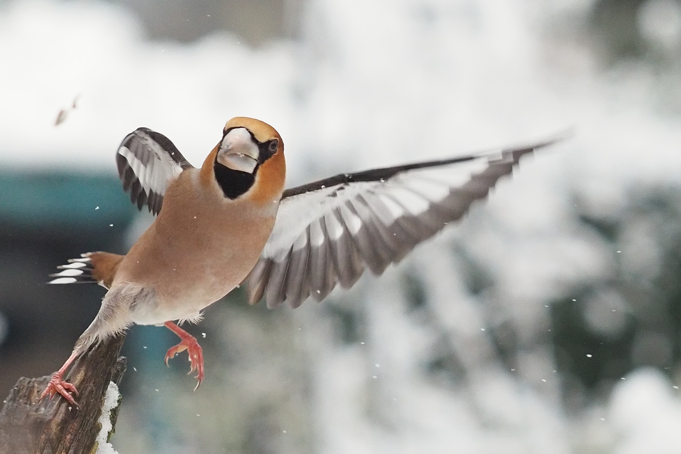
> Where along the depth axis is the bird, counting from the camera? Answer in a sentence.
From where the picture was taken, the bird is about 15.9 inches away.
